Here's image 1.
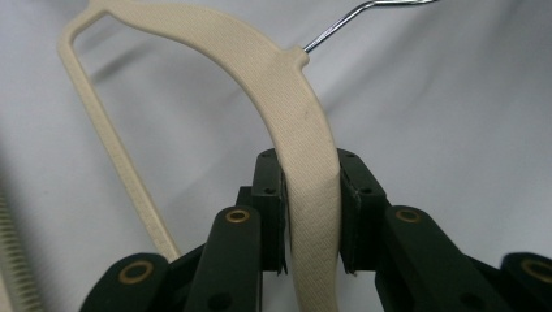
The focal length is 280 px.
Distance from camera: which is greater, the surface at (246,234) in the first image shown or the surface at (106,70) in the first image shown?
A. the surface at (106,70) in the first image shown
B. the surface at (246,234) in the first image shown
A. the surface at (106,70) in the first image shown

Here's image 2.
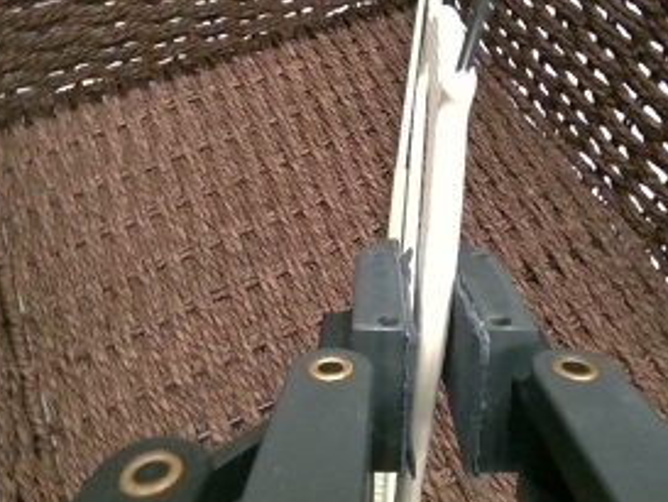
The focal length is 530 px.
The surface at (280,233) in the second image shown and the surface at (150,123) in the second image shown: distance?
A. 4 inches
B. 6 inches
A. 4 inches

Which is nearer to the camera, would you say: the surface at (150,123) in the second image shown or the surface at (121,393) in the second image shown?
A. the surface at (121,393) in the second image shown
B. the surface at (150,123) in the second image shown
A. the surface at (121,393) in the second image shown

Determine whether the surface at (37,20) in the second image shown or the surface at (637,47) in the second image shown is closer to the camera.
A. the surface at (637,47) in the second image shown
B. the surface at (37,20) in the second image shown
A. the surface at (637,47) in the second image shown

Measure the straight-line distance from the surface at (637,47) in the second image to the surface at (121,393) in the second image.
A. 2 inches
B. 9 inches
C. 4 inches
B. 9 inches

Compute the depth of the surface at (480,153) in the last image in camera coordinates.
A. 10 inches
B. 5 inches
A. 10 inches

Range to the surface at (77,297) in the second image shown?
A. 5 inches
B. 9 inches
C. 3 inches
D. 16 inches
B. 9 inches

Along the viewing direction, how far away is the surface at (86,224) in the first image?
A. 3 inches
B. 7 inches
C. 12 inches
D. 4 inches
D. 4 inches

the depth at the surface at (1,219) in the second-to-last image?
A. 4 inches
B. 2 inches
A. 4 inches

